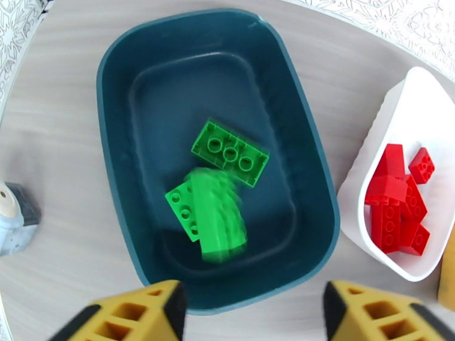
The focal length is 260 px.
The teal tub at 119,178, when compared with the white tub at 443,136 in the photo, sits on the left.
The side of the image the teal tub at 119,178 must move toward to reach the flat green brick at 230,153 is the right.
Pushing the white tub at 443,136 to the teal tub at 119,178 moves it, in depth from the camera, closer
